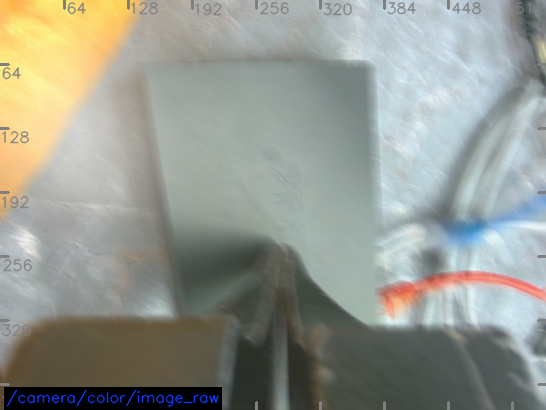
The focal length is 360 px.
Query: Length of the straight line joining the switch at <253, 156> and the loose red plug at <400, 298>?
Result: 12.4 centimetres
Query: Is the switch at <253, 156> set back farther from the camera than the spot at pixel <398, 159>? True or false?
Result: false
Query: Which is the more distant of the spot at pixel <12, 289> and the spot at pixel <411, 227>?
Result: the spot at pixel <411, 227>
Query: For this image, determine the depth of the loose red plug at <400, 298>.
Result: 20.2 centimetres
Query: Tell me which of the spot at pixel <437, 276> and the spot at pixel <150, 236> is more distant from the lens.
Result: the spot at pixel <437, 276>
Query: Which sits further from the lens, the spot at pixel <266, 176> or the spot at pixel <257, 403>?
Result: the spot at pixel <266, 176>
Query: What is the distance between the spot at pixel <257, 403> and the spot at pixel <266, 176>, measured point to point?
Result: 9.7 centimetres
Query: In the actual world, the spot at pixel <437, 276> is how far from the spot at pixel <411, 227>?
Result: 4.1 centimetres
